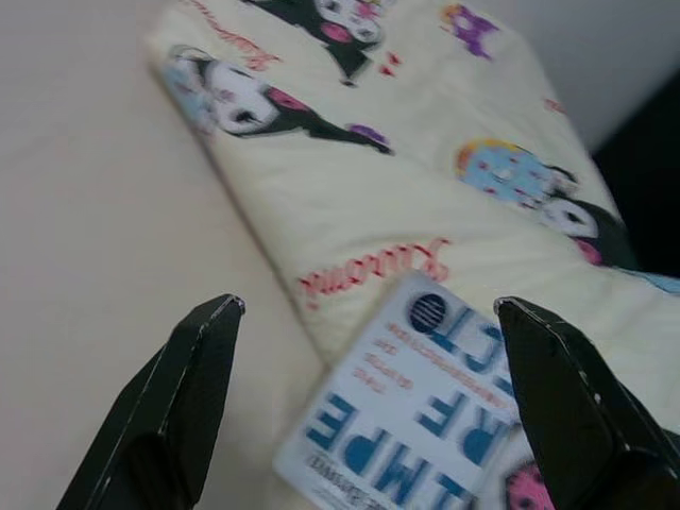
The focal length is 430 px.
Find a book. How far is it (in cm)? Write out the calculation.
Position in the image: (414, 425)
Edge pixels: (338, 365), (487, 472)
Size in the image = √((487 − 338)² + (472 − 365)²) = 183 px
True size ≈ 13.9 cm
Depth = focal length × true size / size in the image = 430 × 13.9 / 183 = 32.7 cm
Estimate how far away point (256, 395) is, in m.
0.36
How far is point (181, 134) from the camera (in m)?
0.50
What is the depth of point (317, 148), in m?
0.42
